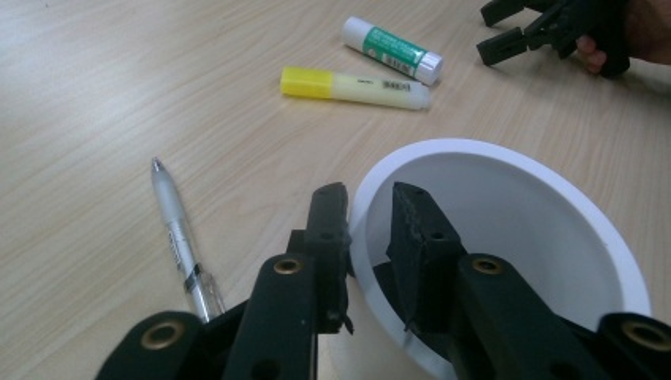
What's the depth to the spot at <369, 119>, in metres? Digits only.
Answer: 0.274
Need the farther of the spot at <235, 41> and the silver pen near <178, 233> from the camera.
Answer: spot at <235, 41>
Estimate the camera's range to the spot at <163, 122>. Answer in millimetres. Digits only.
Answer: 250
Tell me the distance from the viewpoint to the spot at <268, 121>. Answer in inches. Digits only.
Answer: 10.3
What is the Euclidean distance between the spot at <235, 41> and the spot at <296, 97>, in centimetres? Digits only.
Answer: 9.7
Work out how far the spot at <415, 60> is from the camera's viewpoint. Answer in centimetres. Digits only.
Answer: 29.8
